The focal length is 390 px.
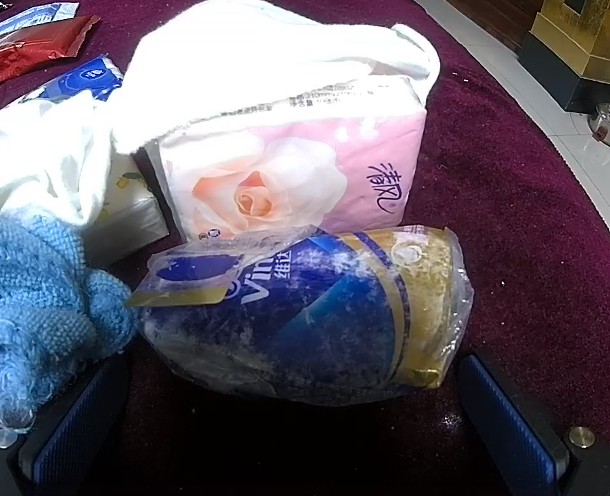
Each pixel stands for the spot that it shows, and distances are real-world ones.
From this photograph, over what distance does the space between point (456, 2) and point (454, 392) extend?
281.4cm

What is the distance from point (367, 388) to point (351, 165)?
0.059 meters

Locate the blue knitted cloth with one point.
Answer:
(22, 294)

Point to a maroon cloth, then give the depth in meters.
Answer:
(550, 218), 0.144 meters

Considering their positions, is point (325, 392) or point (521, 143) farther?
point (521, 143)

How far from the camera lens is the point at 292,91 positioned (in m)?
0.096

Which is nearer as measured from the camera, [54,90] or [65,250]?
[65,250]

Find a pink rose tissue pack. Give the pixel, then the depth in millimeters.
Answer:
(296, 167), 103 millimeters

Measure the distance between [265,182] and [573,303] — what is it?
12.0 centimetres

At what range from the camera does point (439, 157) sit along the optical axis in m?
0.163

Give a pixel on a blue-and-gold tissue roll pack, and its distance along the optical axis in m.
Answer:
(315,313), 0.088 m

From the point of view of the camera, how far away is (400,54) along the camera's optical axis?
0.106 metres

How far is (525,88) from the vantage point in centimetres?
157.5

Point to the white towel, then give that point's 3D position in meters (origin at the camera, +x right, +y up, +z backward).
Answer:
(270, 59), at (-0.009, 0.051, -0.098)

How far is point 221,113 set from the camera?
9.4 centimetres

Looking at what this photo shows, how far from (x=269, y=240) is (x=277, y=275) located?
14 millimetres

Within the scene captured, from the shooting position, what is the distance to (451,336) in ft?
0.276

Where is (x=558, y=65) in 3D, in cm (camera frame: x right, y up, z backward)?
(125.0, 87.9, -145.7)

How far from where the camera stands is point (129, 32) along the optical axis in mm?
249

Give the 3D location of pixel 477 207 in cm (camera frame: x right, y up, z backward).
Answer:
(7.0, 1.6, -14.8)

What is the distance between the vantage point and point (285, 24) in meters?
0.109

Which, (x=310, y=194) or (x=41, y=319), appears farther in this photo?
(x=310, y=194)
